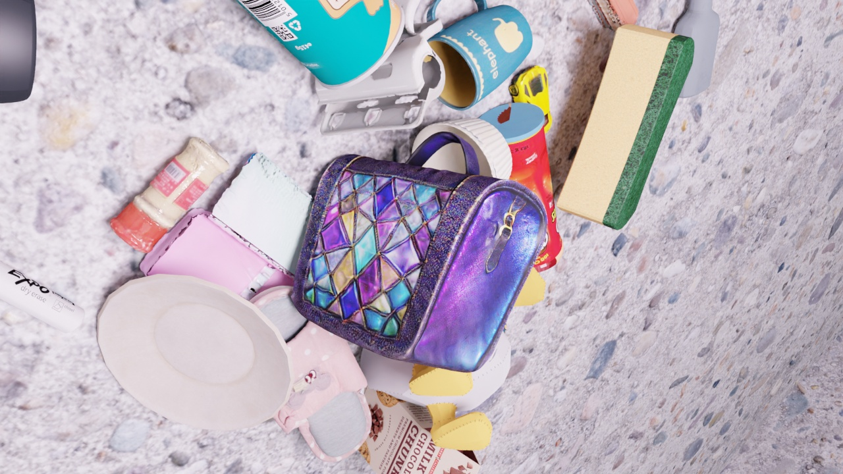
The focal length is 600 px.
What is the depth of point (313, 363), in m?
0.646
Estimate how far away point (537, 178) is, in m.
0.732
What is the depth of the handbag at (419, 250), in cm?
59.5
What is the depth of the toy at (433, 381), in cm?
74.4
